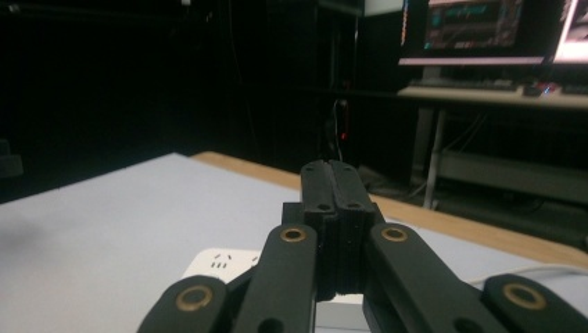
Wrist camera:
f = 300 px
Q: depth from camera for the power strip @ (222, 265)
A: I'd estimate 12.3 in.
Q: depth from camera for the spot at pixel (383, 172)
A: I'd estimate 80.8 in.
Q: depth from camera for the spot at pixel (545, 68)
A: I'd estimate 48.1 in.
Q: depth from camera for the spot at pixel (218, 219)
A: I'd estimate 17.9 in.
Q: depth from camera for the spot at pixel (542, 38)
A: I'd estimate 46.9 in.
